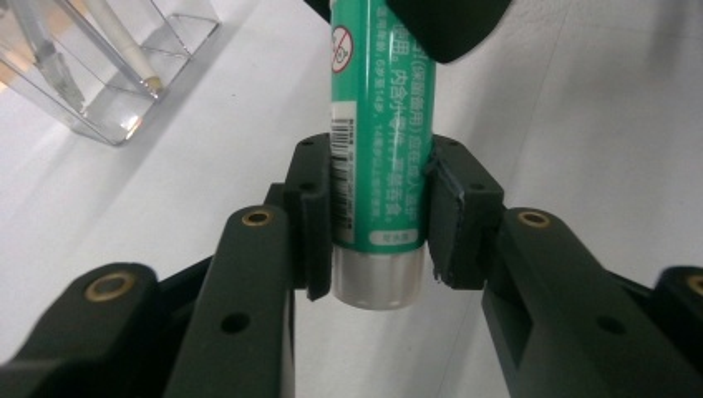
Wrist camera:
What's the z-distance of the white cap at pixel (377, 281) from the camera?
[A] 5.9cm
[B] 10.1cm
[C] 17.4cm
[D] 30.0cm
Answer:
[B] 10.1cm
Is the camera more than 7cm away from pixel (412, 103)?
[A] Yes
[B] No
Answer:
[A] Yes
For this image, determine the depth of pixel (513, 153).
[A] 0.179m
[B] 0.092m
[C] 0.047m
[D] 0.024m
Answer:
[A] 0.179m
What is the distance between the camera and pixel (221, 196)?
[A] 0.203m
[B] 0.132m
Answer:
[A] 0.203m
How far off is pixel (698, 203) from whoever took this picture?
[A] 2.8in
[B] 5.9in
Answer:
[B] 5.9in
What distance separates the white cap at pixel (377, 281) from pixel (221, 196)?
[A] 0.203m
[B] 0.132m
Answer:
[B] 0.132m
